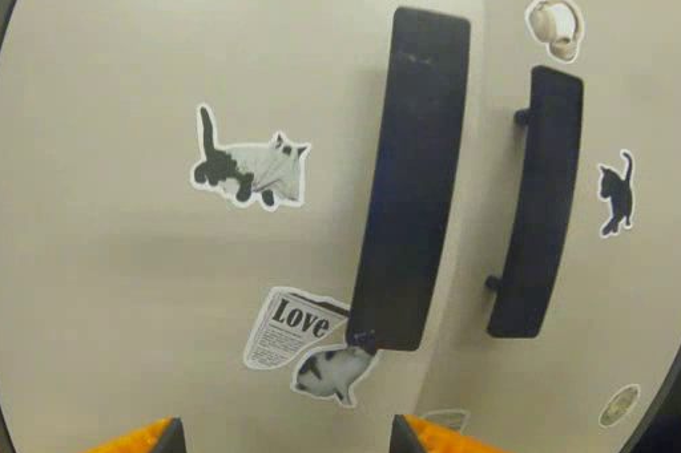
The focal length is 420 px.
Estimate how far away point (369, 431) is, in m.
0.21
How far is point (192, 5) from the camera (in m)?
0.17
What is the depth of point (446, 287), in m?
0.20
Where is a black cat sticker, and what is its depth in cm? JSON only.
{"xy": [245, 170], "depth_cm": 17.9}
